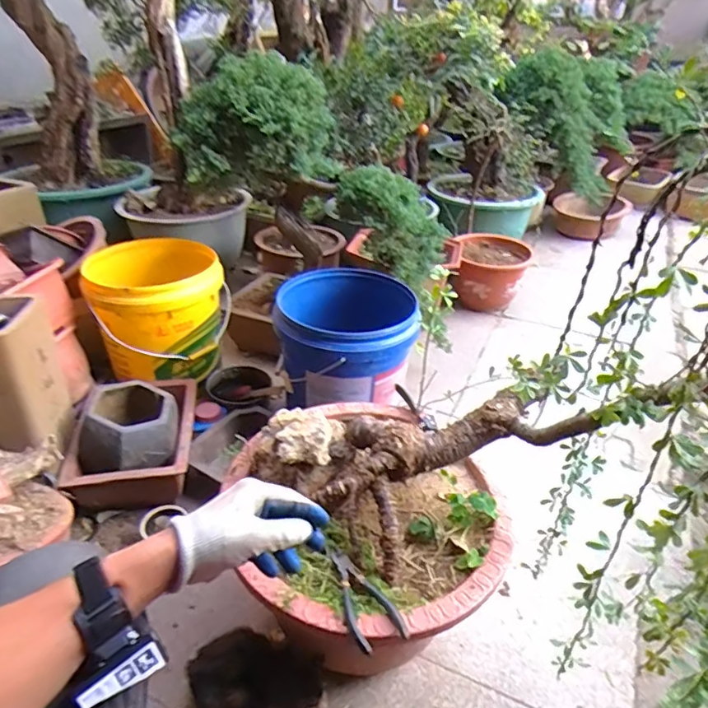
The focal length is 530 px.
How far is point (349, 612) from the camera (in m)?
0.66
